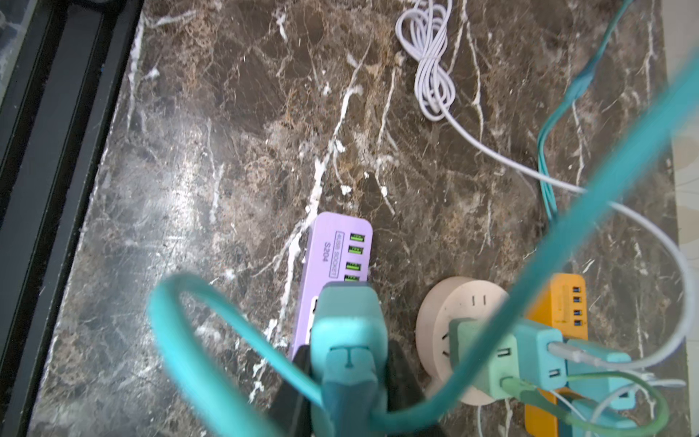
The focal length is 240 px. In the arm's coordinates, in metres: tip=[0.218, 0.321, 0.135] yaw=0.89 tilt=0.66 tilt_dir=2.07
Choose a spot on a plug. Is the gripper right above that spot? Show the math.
Plug: at (350, 321)
Where the gripper would land: (312, 305)
Offset right in the image ≈ -0.003 m
Offset up in the image ≈ 0.015 m, ignoring height (the point only appears below the landing spot because of the viewpoint)
Image right, in the arm's axes = (cos(yaw), sin(yaw)) = (cos(0.89), sin(0.89)) = (0.629, 0.777)
Image up, in the arm's axes = (-sin(yaw), cos(yaw)) = (-0.777, 0.629)
Move = offset right × image right + offset up × image up = -0.003 × (0.629, 0.777) + 0.015 × (-0.777, 0.629) = (-0.014, 0.007) m
Target = tip + move = (0.218, 0.321) + (-0.014, 0.007) = (0.204, 0.328) m
Length of the move = √((-0.014)² + 0.007²) = 0.016 m
Lined up (within 0.02 m)? 0.016 < 0.02, so yes
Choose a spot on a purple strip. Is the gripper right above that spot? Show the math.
Purple strip: at (332, 257)
Where the gripper would land: (312, 305)
Offset right in the image ≈ 0.015 m
Offset up in the image ≈ 0.033 m
Image right, in the arm's axes = (cos(yaw), sin(yaw)) = (cos(0.89), sin(0.89)) = (0.629, 0.777)
Image up, in the arm's axes = (-sin(yaw), cos(yaw)) = (-0.777, 0.629)
Move = offset right × image right + offset up × image up = 0.015 × (0.629, 0.777) + 0.033 × (-0.777, 0.629) = (-0.016, 0.032) m
Target = tip + move = (0.218, 0.321) + (-0.016, 0.032) = (0.202, 0.353) m
Length of the move = √((-0.016)² + 0.032²) = 0.036 m
Lined up (within 0.02 m)? 0.036 ≥ 0.02, so no
